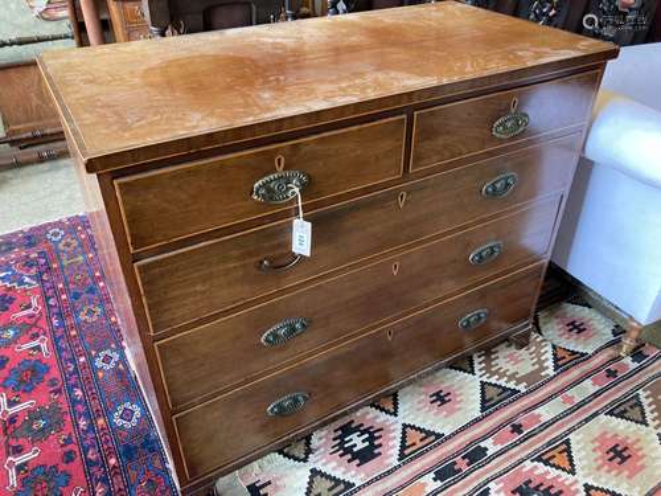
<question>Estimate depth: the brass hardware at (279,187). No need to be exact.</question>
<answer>1.3 meters</answer>
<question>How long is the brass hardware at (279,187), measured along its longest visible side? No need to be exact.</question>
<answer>0.1 meters</answer>
